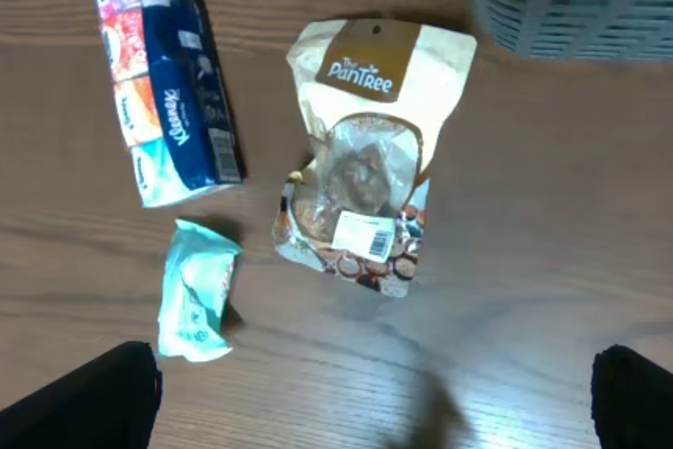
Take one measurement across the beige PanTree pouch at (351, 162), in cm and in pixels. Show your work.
True size ≈ 21.0 cm
Edges: (323, 271), (390, 20)
Apparent size = √((390 − 323)² + (271 − 20)²) = 260 px
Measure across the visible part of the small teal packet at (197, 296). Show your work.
True size ≈ 11.4 cm
Edges: (192, 360), (204, 227)
Apparent size = √((204 − 192)² + (360 − 227)²) = 134 px
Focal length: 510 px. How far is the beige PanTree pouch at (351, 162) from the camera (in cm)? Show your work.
Distance = focal length × true size ÷ apparent size = 510 × 21.0 ÷ 260 = 41.2 cm
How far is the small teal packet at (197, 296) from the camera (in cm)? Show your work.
Distance = focal length × true size ÷ apparent size = 510 × 11.4 ÷ 134 = 43.4 cm
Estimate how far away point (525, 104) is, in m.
0.418
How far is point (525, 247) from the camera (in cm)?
41.9
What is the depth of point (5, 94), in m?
0.510
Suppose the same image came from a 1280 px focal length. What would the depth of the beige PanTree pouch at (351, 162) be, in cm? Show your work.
Distance = focal length × true size ÷ apparent size = 1280 × 21.0 ÷ 260 = 103.4 cm
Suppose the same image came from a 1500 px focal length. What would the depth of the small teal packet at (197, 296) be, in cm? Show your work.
Distance = focal length × true size ÷ apparent size = 1500 × 11.4 ÷ 134 = 127.6 cm
